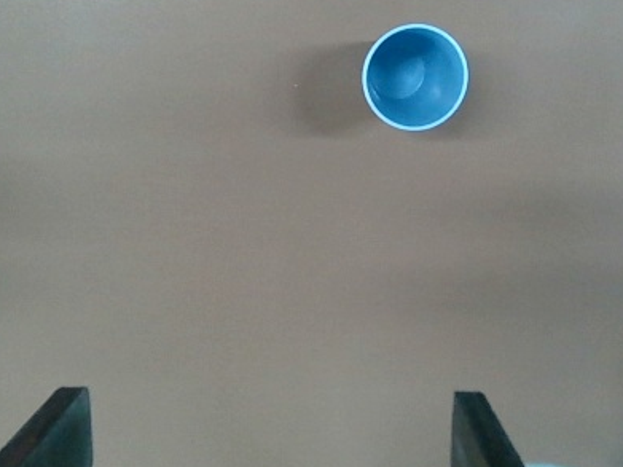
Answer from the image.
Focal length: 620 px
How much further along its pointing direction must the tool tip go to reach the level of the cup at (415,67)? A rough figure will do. Still 0.40 meters.
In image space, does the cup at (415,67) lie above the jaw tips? Yes.
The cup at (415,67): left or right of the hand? That's right.
